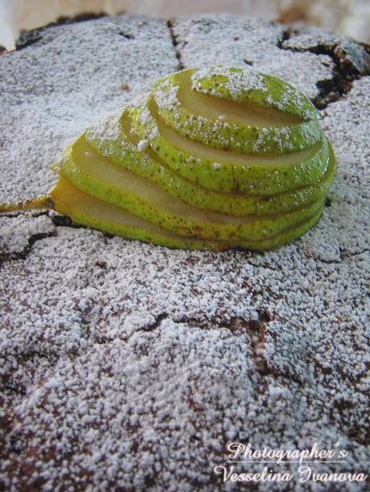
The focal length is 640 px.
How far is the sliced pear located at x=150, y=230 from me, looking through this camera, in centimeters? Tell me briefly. The sliced pear located at x=150, y=230 has a depth from the camera of 19.6cm.
